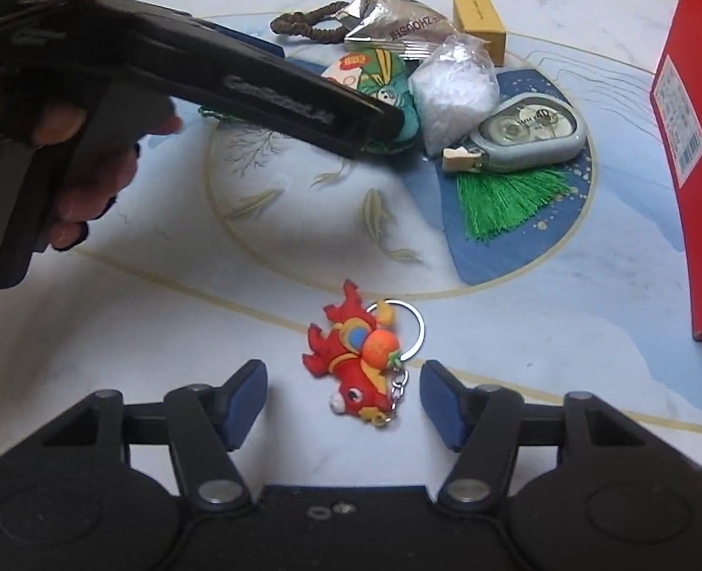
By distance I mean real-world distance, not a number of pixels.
Query: How far are point (400, 521) and point (541, 288) from each other?
Result: roughly 15.9 centimeters
Query: How far are point (636, 29) and point (385, 327) from each other?
Result: roughly 41.5 centimeters
Query: How far are point (315, 133) and point (526, 255) from each other?
Result: roughly 12.0 centimeters
Query: Pick the farther one: point (636, 29) or point (315, 133).
Result: point (636, 29)
Query: does point (400, 521) sit closer to the lens than point (526, 255) does
Result: yes
Query: What's the camera depth reading for point (541, 288)?
Result: roughly 18.4 centimeters
